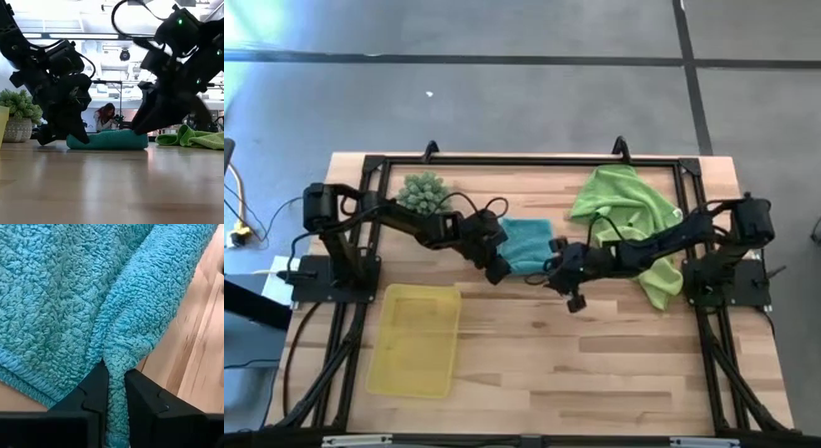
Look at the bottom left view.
- How far up or down in the gripper frame must the TCP shift to be aligned with the teal towel at <114, 370>? (Unit: centimetres)
- Up by 0.8 centimetres.
- How far to the side of the end effector does the teal towel at <114, 370> lie? (Unit: centimetres)
- Left by 0.2 centimetres.
